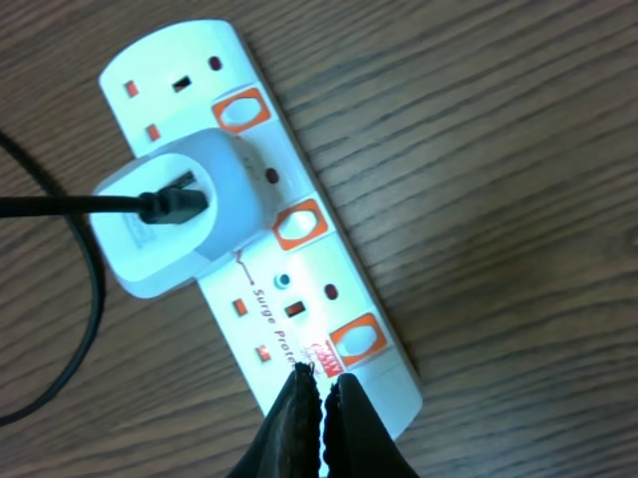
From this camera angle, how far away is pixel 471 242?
191 mm

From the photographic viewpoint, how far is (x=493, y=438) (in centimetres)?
19.4

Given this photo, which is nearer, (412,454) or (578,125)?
(578,125)

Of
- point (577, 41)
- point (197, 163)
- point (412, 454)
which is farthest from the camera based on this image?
point (412, 454)

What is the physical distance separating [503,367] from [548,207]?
0.074m

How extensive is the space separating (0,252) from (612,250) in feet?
1.011

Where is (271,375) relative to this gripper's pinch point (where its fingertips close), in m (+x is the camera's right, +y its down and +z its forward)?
(-0.023, 0.024, 0.092)

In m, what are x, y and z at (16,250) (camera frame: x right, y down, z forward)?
(-0.165, 0.006, 0.240)

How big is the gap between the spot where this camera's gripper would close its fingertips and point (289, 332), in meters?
0.091

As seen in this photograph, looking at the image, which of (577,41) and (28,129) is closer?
(577,41)

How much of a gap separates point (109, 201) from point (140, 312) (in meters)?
0.123

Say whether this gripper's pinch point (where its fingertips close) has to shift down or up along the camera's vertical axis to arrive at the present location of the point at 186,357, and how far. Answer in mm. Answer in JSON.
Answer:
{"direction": "down", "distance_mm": 26}

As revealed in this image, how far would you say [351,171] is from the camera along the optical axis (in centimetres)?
20.0

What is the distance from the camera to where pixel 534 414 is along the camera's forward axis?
190 millimetres

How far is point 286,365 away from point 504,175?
0.412 ft

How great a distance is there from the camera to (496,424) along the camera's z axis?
0.193 meters

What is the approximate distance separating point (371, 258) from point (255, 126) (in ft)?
0.256

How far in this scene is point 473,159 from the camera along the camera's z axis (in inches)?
7.42

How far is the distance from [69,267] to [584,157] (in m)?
0.257

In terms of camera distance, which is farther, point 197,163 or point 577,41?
point 577,41

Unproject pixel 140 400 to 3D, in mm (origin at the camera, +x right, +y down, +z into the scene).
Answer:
(-94, 85, 230)

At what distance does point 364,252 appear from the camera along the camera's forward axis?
0.201m

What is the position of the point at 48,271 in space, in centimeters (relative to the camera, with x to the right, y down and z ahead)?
(-14.6, 1.8, 23.7)

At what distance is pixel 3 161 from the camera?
0.783 feet

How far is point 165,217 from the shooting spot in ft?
0.444

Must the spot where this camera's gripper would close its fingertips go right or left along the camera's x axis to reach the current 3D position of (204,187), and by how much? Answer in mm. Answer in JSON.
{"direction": "left", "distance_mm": 43}

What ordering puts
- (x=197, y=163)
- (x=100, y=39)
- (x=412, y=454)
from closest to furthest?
(x=197, y=163) < (x=412, y=454) < (x=100, y=39)
